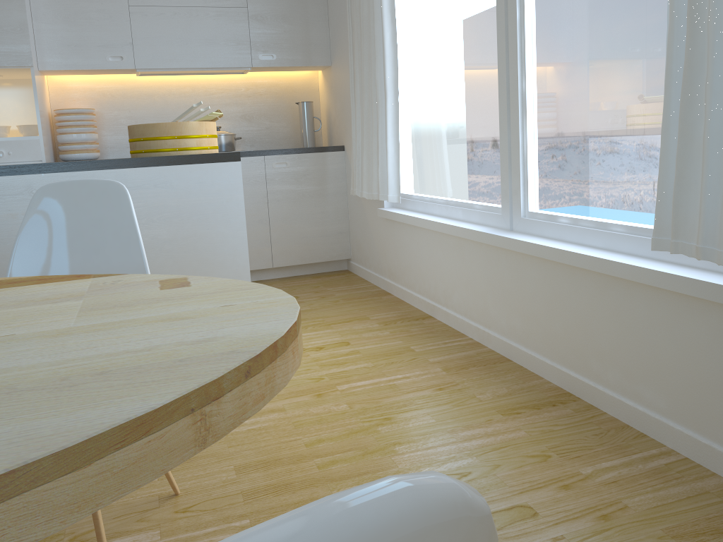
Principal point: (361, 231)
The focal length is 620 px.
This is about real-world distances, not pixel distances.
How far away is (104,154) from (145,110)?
0.44 m

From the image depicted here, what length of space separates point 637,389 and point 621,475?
34 centimetres

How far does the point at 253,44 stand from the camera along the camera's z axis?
4.51 metres

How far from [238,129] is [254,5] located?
0.95 meters

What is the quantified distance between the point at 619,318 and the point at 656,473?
49cm

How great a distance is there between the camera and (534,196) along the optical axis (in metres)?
2.57

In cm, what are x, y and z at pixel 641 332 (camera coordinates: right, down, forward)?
(87, 32, 195)

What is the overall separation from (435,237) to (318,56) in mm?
2064

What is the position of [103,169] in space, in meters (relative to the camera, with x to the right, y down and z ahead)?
(-1.01, -0.24, 2.44)

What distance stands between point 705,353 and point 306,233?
3.19m

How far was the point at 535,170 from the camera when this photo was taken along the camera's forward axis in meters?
2.55

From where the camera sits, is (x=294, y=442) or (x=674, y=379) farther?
(x=294, y=442)

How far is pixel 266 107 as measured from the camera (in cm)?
498

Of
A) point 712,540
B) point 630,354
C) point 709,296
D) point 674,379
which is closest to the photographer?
point 712,540

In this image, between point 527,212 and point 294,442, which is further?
point 527,212

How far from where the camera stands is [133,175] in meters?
2.48

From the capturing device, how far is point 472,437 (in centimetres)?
201

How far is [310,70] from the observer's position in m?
4.91

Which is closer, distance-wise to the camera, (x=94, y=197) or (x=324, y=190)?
(x=94, y=197)

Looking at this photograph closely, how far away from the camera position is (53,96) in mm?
4478

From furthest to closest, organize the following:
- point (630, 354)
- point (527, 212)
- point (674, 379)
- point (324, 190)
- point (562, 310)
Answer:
point (324, 190) → point (527, 212) → point (562, 310) → point (630, 354) → point (674, 379)

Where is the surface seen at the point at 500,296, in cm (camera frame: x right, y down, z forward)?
(61, 28, 273)

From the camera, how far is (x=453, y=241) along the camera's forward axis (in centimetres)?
310
